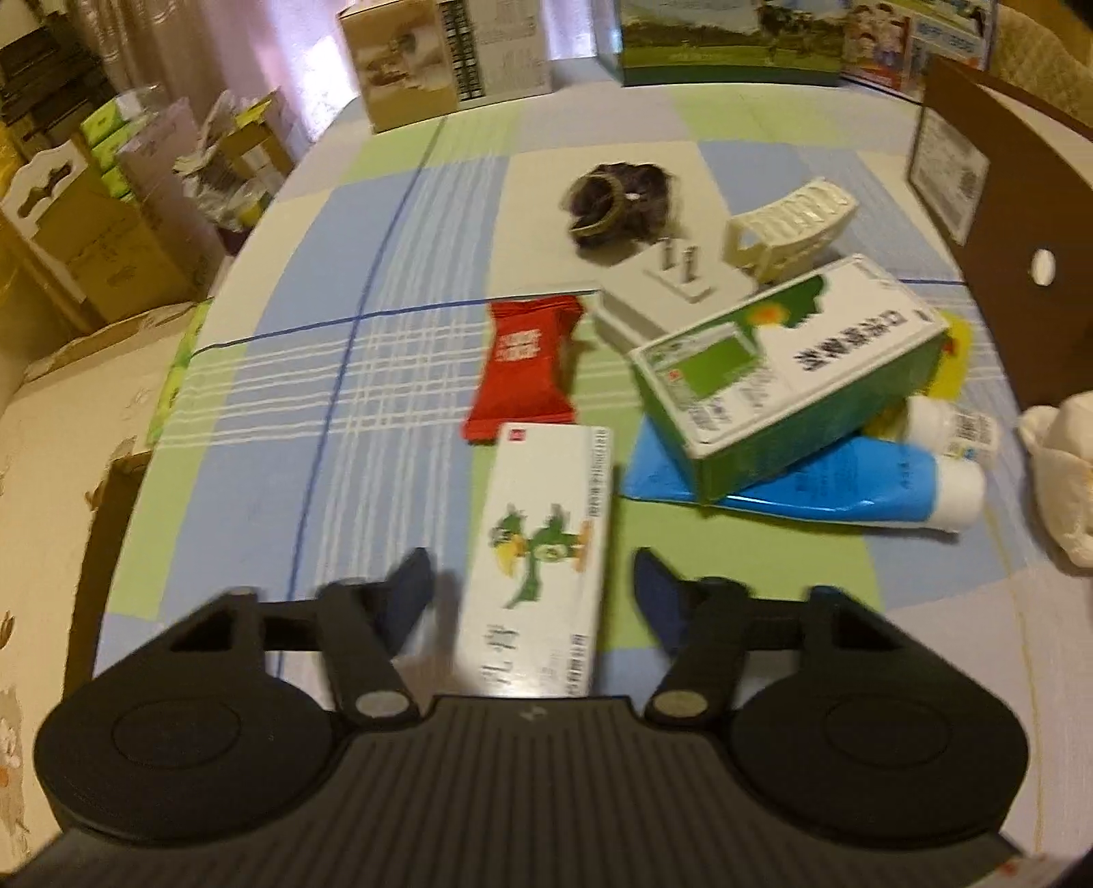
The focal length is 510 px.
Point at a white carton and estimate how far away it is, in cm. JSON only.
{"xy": [525, 639], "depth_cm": 13.5}
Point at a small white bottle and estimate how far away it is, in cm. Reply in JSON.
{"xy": [947, 429], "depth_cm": 15.0}
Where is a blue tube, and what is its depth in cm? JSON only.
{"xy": [874, 482], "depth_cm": 15.1}
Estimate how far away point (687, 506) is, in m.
0.180
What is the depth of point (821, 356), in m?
0.151
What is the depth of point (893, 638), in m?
0.065
